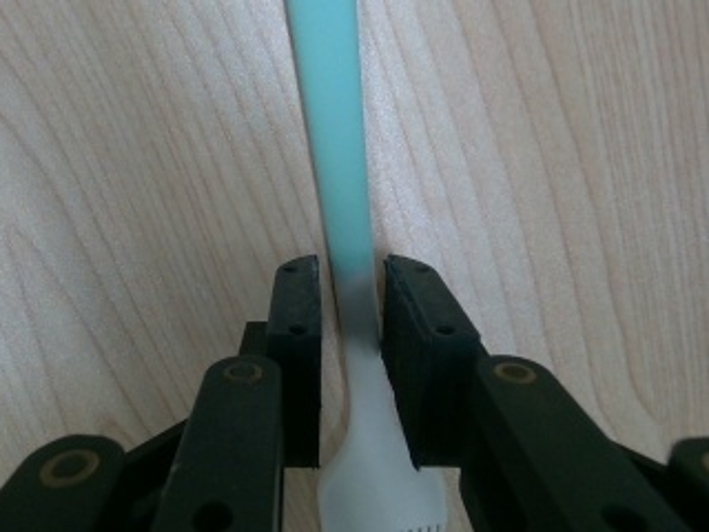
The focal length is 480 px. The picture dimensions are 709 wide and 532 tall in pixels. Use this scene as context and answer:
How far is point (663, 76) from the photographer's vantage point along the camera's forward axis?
4.55 inches

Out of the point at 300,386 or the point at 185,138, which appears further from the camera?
the point at 185,138

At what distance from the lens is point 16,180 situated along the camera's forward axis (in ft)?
0.32

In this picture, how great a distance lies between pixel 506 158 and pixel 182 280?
3.12 inches

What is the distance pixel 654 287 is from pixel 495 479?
0.08 metres

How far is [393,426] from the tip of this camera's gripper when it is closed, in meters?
0.03

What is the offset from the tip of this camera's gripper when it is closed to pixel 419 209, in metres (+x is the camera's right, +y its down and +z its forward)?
(0.016, -0.022, 0.000)

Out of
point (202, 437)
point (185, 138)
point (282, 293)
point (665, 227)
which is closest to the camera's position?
point (202, 437)

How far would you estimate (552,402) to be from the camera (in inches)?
2.63

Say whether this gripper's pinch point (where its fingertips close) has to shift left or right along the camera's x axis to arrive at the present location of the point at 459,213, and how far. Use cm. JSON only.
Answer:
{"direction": "right", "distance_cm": 2.6}

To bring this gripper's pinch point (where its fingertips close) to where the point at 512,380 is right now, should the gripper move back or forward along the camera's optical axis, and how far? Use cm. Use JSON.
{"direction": "back", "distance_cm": 4.1}

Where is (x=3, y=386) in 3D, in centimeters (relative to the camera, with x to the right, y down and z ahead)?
(-8.3, 2.9, 10.5)

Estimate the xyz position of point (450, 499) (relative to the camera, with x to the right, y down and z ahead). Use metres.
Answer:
(0.022, 0.054, 0.113)

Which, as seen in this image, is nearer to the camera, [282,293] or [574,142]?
[282,293]

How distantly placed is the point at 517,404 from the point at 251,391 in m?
0.04

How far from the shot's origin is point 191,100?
101 mm

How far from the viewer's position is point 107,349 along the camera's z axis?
0.11 meters

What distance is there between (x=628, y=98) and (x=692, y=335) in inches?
2.46

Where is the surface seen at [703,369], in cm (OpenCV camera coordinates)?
(9.0, 2.7, 13.2)

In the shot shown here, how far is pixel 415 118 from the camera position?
0.11m

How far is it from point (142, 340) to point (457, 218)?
79mm

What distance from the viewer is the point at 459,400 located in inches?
3.07

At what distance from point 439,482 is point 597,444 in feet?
0.18

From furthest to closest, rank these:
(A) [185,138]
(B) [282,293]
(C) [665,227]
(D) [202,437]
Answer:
(C) [665,227] > (A) [185,138] > (B) [282,293] > (D) [202,437]

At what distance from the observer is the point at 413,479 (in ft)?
0.34

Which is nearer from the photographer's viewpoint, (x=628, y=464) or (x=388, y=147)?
(x=628, y=464)

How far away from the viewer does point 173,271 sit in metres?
0.11
